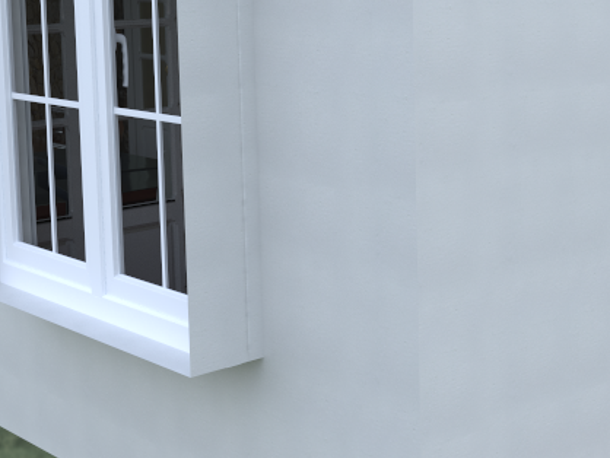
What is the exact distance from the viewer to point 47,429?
531cm

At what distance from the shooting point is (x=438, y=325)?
11.5 ft

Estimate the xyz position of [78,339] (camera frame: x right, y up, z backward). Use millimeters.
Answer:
(-835, -401, -5005)

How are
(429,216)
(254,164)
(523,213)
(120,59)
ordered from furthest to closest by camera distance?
(120,59), (254,164), (523,213), (429,216)

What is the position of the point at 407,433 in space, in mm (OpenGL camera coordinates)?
(281, -554, -3575)

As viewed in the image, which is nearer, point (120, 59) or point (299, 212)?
point (299, 212)

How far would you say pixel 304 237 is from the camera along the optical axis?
3.81 metres

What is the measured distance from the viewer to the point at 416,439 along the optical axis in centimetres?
355

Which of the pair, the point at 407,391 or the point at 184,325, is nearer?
the point at 407,391

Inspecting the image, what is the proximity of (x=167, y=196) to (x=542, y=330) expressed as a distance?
3.02 metres

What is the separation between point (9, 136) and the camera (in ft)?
16.3

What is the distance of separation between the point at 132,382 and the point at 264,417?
2.59 ft

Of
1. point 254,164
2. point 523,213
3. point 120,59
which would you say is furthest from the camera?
point 120,59

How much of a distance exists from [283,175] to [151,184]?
263 centimetres

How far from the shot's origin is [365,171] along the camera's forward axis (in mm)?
3548

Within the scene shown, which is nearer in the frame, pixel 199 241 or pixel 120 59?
pixel 199 241

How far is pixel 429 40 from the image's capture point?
3.35 meters

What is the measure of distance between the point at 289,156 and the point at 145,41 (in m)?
2.62

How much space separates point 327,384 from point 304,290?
28 centimetres

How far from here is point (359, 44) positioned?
11.4ft

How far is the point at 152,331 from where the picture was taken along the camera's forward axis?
430cm

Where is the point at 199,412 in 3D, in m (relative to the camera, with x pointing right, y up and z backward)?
(-0.34, -0.60, -4.40)

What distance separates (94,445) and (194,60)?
1861 mm
